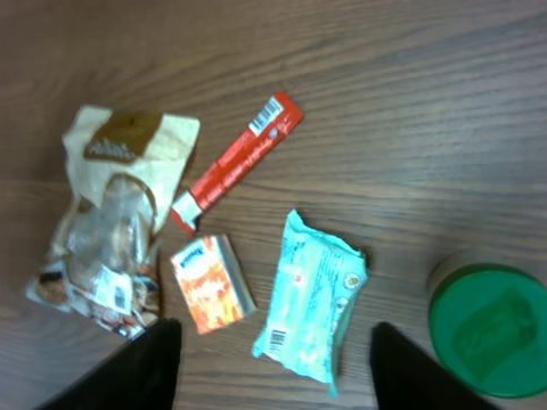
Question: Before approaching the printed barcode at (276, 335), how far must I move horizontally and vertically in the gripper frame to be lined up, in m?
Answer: left by 0.002 m; down by 0.153 m

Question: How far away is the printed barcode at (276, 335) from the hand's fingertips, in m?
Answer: 0.221 m

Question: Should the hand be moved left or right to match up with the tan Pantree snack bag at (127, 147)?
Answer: left

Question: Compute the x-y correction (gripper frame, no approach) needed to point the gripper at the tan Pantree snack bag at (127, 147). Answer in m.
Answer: left by 0.149 m; down by 0.029 m

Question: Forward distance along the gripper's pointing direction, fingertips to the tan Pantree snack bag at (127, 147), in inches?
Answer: 10.9 in

